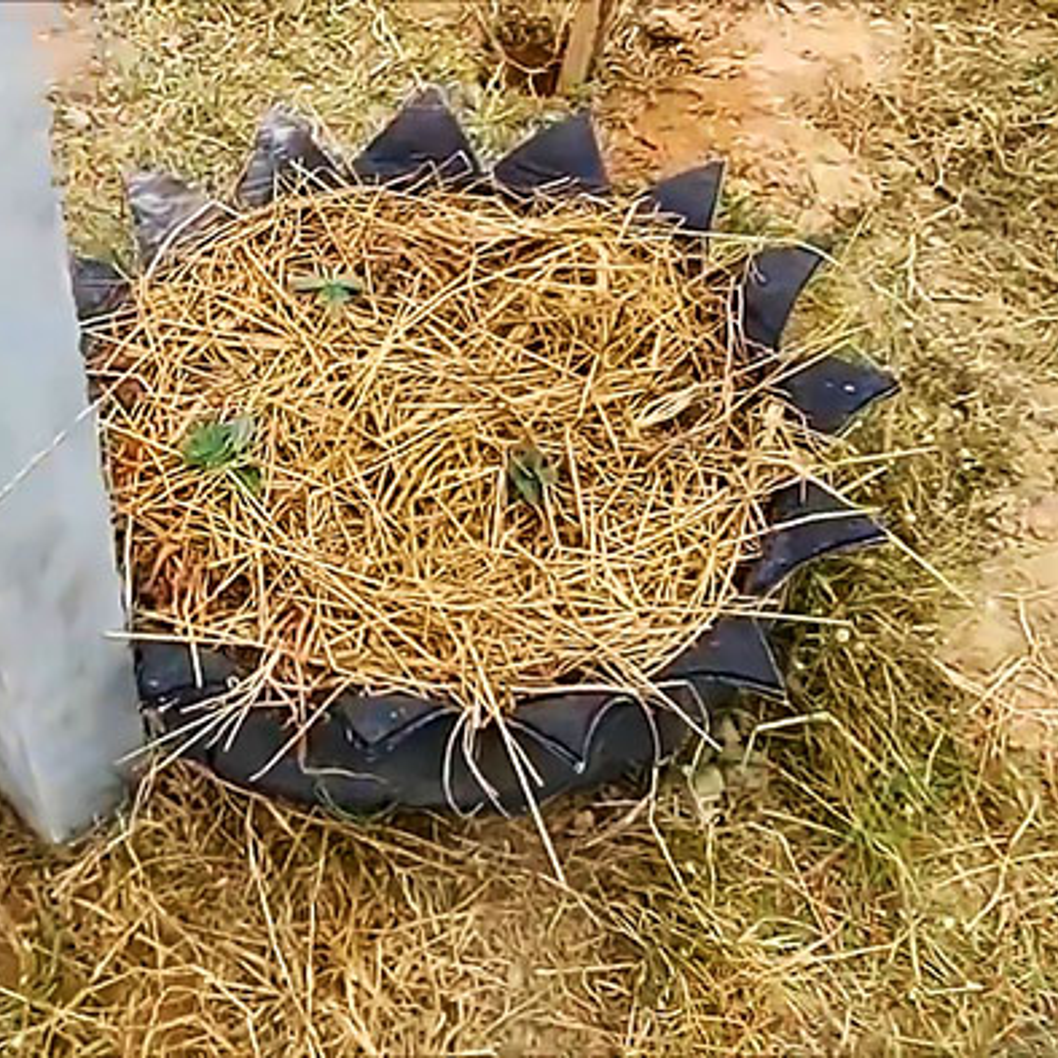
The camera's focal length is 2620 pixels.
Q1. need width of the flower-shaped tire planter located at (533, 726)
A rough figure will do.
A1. Roughly 0.6 meters.

